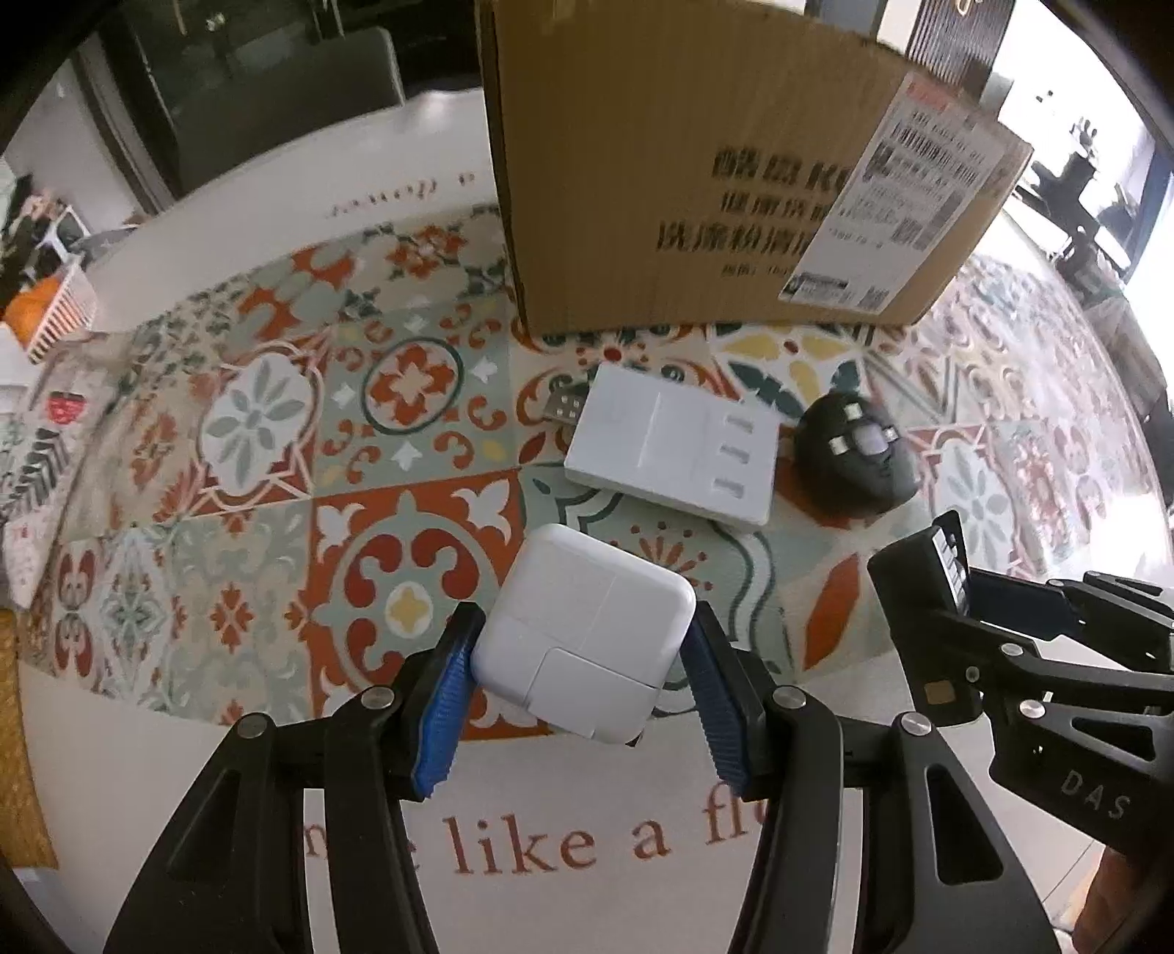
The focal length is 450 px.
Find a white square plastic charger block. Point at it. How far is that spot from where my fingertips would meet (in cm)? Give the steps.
Where the fingertips would meet: pixel (581, 616), depth ≈ 13.1 cm
White square plastic charger block: pixel (587, 638), depth ≈ 9.7 cm
Forward = object depth - fingertip depth = 9.7 - 13.1 = -3.4 cm
Right of the fingertips ≈ 0.1 cm
Down from the fingertips ≈ -0.4 cm
Total distance = √(forward² + right² + down²) = √((-3.4)² + 0.1² + (-0.4)²) = 3.4 cm
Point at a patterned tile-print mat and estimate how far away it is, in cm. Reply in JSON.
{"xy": [412, 456], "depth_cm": 17.8}
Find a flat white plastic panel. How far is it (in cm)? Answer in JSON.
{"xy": [676, 456], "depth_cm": 16.0}
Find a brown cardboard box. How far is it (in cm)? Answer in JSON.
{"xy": [698, 183], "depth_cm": 12.1}
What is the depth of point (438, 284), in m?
0.215
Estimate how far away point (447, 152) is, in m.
0.277
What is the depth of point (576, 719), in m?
0.092
